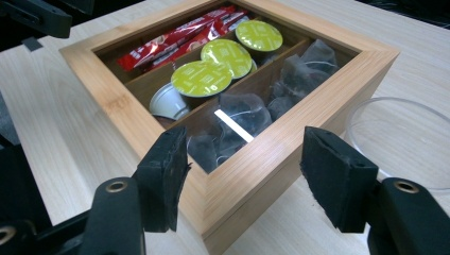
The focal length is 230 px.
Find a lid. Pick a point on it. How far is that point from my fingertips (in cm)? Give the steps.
Where the fingertips would meet: pixel (242, 140), depth: about 11.2 cm
Lid: pixel (258, 34), depth: about 25.1 cm
Forward = object depth - fingertip depth = 25.1 - 11.2 = 13.9 cm
Right of the fingertips: about 2.8 cm
Down from the fingertips: about -10.8 cm
Total distance = sqrt(forward^2 + right^2 + down^2) = sqrt(13.9^2 + 2.8^2 + (-10.8)^2) = 17.8 cm
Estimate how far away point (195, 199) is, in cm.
12.6
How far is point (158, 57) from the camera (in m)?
0.244
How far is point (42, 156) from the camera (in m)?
0.252
